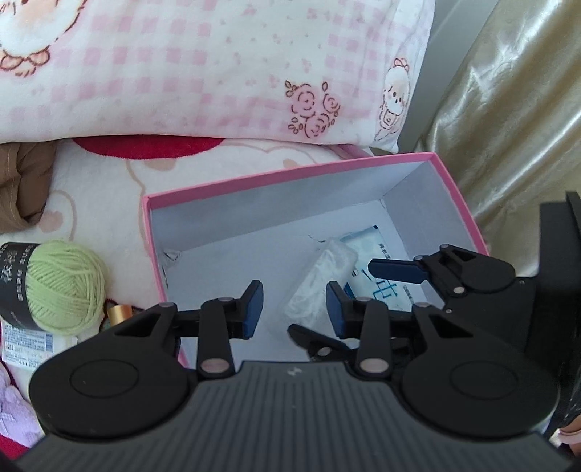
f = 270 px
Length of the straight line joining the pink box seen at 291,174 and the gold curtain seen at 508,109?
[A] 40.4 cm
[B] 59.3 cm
B
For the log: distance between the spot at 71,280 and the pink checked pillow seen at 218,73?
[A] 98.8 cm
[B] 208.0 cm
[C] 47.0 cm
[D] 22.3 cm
D
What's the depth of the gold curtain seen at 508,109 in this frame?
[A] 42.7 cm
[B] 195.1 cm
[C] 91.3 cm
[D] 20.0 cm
A
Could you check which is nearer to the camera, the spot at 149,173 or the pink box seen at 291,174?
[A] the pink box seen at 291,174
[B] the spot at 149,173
A
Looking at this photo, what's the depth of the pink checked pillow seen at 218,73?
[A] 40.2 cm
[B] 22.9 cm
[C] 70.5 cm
B
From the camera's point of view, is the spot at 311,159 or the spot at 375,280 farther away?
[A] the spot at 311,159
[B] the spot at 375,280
A
